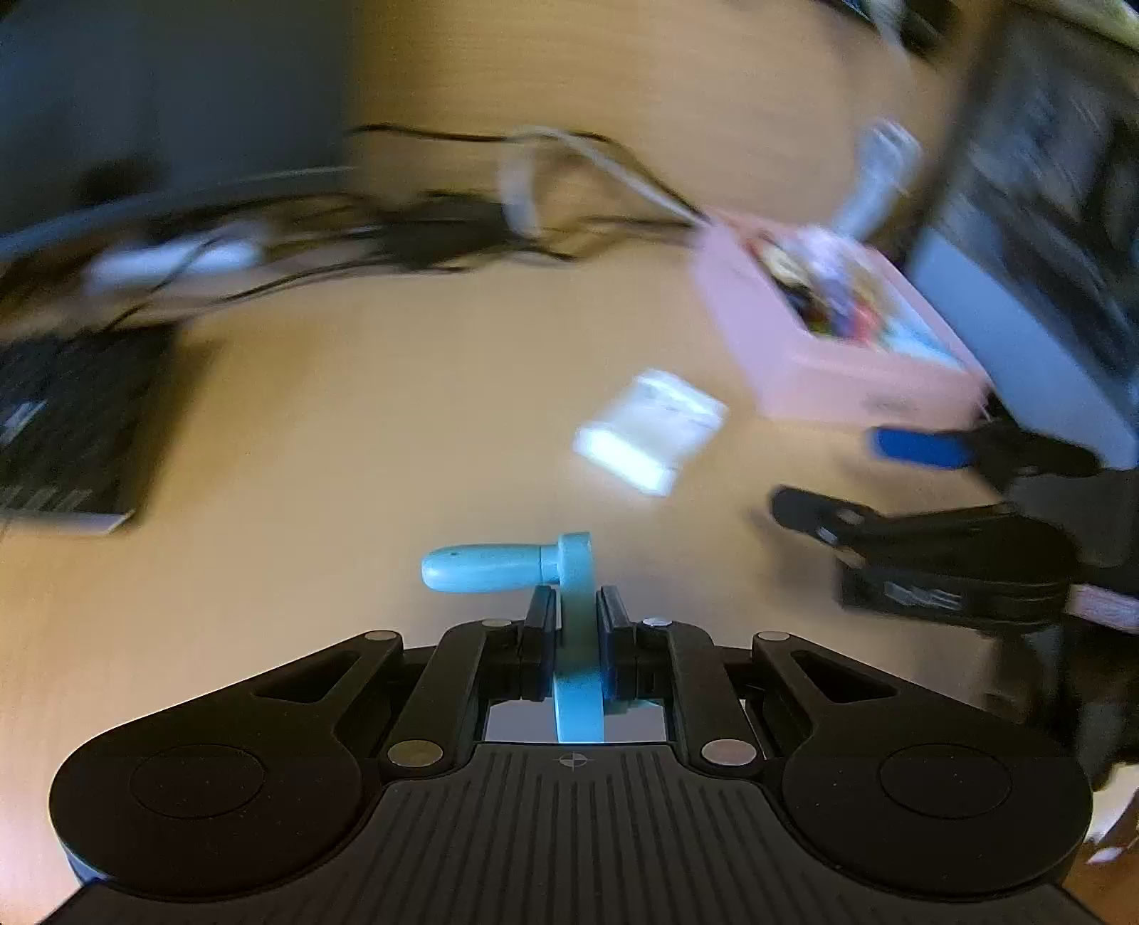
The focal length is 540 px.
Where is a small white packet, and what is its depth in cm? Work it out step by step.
Pixel: (652, 431)
Edges: (615, 401), (688, 458)
Size in pixels = sqrt((688 - 615)^2 + (458 - 401)^2) = 93 px
Real size ≈ 5.1 cm
Depth = focal length * real size / size in pixels = 540 * 5.1 / 93 = 29.6 cm
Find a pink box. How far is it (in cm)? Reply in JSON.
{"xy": [819, 356], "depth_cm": 30.1}
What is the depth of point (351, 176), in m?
0.261
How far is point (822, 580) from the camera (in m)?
0.252
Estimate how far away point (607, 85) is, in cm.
37.0
